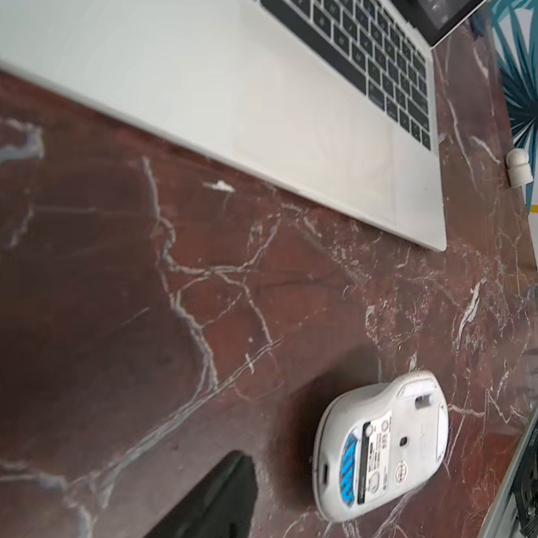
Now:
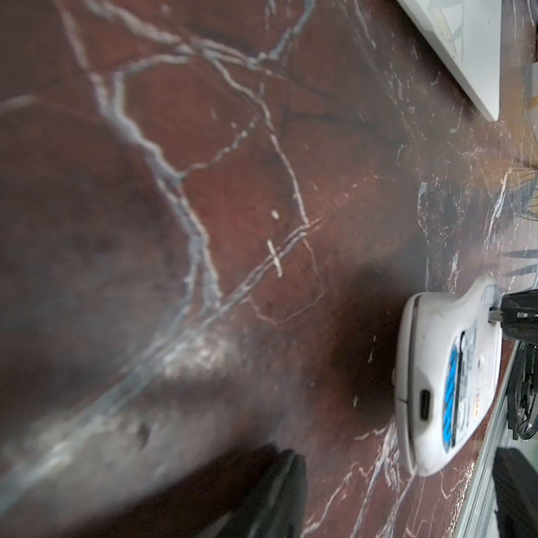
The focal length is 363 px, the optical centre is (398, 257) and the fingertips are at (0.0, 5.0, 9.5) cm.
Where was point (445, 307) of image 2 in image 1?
[354, 404]
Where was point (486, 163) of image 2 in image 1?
[447, 280]
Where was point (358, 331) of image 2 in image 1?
[310, 410]
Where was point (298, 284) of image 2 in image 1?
[265, 377]
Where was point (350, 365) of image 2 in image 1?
[301, 433]
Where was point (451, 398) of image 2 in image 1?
[351, 470]
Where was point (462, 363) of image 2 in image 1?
[368, 444]
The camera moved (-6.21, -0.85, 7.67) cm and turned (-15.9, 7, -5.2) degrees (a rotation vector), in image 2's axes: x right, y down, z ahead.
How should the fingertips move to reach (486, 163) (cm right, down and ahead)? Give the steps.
In image 1: (447, 280)
Lens distortion: small
Without the rotation = (447, 280) rotated by (15.9, -7, 5.2) degrees = (405, 181)
Shift in x = 405 − 486 = -81 px
Pixels from centre = 405 − 398 = 7 px
Depth = (focal length × move right − pixels from centre × move ahead) ÷ shift = (363 × (-6.21) − 7 × 7.67) ÷ (-81) = (-2254.23 − 53.69) ÷ (-81) = -2307.92 ÷ (-81) = 28.5 cm
Right of the camera ≈ 6.9 cm
Down from the camera ≈ -6.9 cm
Offset = (right, down, depth) − fingertips = (6.9, -6.9, 28.5) − (0.0, 5.0, 9.5) = (6.9, -11.9, 19.0) cm
Would closing now pinch that exact spot? no
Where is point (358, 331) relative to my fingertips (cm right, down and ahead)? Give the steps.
In image 1: (310, 410)
Lens distortion: small
Without the rotation = (310, 410) rotated by (15.9, -7, 5.2) degrees = (261, 295)
Shift in x = 261 − 358 = -97 px
Pixels from centre = 261 − 398 = -137 px
Depth = (focal length × move right − pixels from centre × move ahead) ÷ shift = (363 × (-6.21) − (-137) × 7.67) ÷ (-97) = (-2254.23 − (-1050.79)) ÷ (-97) = -1203.44 ÷ (-97) = 12.4 cm
Right of the camera = (x − centre x) × depth ÷ focal length = (358 − 398) × 12.4 ÷ 363 = -1.4 cm
Down from the camera = (y − centre y) × depth ÷ focal length = (331 − 257) × 12.4 ÷ 363 = 2.5 cm
Offset = (right, down, depth) − fingertips = (-1.4, 2.5, 12.4) − (0.0, 5.0, 9.5) = (-1.4, -2.5, 2.9) cm
Would closing now pinch that exact spot? no
